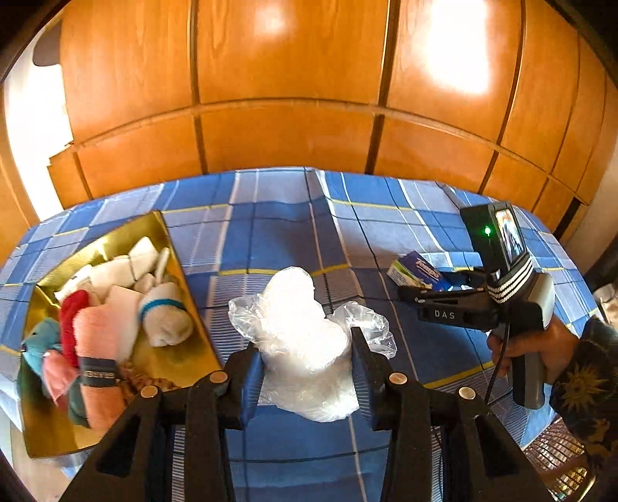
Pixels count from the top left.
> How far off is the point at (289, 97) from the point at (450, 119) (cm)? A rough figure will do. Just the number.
37
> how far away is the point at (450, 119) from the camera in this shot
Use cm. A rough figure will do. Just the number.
40
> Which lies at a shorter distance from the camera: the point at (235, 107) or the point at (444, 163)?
point at (235, 107)
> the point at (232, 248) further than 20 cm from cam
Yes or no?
Yes
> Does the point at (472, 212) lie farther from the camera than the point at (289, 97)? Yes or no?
No
